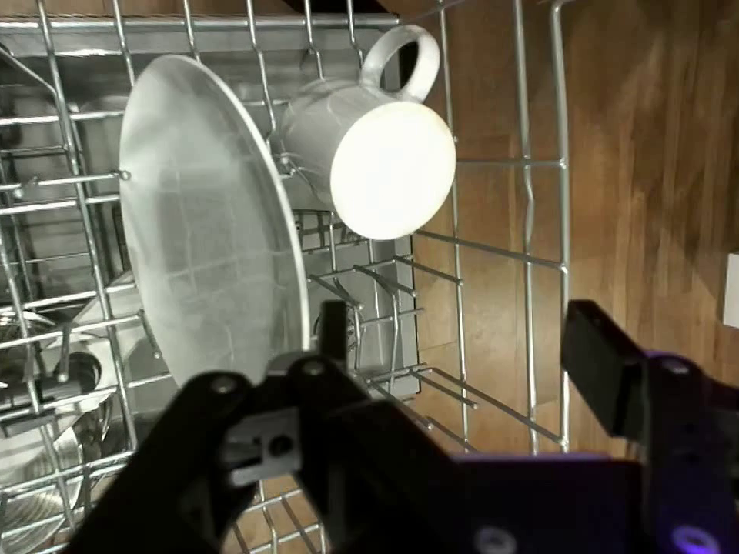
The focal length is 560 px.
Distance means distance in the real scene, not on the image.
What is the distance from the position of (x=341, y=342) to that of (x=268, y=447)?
0.033 m

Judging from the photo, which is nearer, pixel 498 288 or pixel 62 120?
pixel 62 120

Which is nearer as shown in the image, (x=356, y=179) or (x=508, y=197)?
(x=356, y=179)

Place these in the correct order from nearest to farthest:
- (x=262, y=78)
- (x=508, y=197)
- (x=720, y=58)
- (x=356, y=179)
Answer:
(x=356, y=179), (x=262, y=78), (x=508, y=197), (x=720, y=58)

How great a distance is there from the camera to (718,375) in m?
1.644

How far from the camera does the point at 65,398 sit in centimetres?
33.9

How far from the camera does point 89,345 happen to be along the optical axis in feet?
1.232

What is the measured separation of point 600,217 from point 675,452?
4.397 ft

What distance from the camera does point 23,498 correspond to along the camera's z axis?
360 mm

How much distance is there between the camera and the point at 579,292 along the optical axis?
1.349 m

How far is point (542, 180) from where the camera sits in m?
1.242

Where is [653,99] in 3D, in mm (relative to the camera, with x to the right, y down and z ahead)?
(657, -411, 1320)

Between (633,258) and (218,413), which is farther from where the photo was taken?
(633,258)

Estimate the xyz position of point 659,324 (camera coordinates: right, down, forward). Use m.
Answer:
(0.756, 0.124, 1.490)

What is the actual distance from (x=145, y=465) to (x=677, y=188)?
1.564 metres

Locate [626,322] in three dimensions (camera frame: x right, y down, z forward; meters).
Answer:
(0.649, 0.116, 1.439)

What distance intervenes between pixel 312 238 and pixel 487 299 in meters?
0.851

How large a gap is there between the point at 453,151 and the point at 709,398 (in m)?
0.240

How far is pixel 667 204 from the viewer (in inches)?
55.45

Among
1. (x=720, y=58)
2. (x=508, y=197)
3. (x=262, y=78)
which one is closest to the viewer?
(x=262, y=78)

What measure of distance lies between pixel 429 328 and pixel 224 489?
109.1 centimetres

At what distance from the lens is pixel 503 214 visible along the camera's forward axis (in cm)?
120.7

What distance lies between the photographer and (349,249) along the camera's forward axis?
451 millimetres
